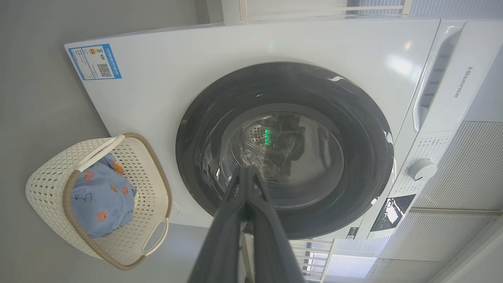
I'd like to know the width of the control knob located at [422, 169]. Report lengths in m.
0.049m.

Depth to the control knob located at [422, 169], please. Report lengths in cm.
38.7cm.

